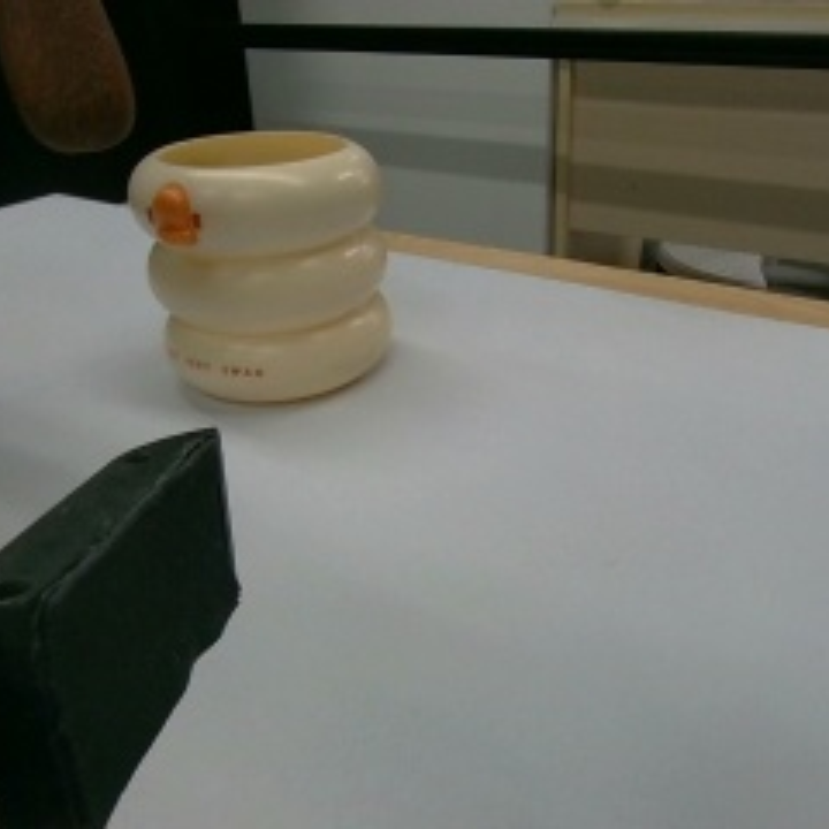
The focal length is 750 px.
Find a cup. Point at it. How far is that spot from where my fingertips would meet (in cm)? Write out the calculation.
Where the fingertips would meet: pixel (548, 457), depth ≈ 11.2 cm
Cup: pixel (264, 264), depth ≈ 29.5 cm
Forward = object depth − fingertip depth = 29.5 − 11.2 = 18.3 cm
Right of the fingertips ≈ -9.7 cm
Down from the fingertips ≈ -6.5 cm
Total distance = √(forward² + right² + down²) = √(18.3² + (-9.7)² + (-6.5)²) = 21.7 cm
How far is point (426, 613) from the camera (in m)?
0.219
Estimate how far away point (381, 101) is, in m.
1.597
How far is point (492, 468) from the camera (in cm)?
28.4
